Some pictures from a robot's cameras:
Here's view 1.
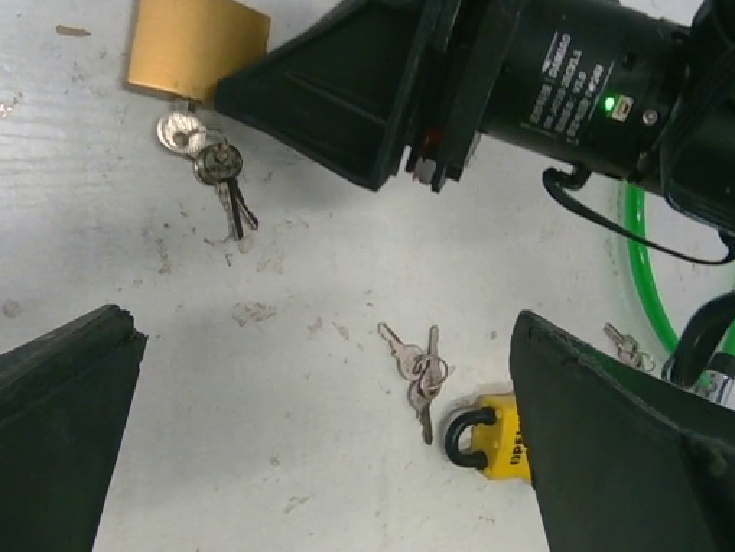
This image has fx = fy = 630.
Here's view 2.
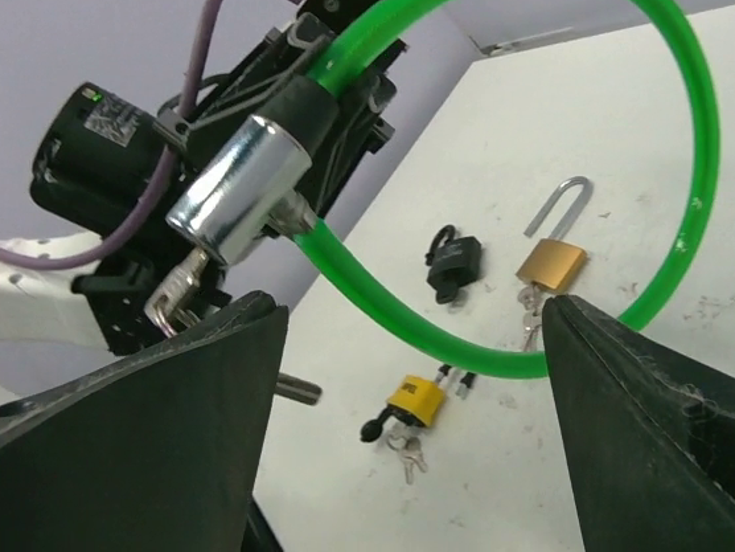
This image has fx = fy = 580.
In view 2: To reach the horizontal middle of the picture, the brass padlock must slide left.
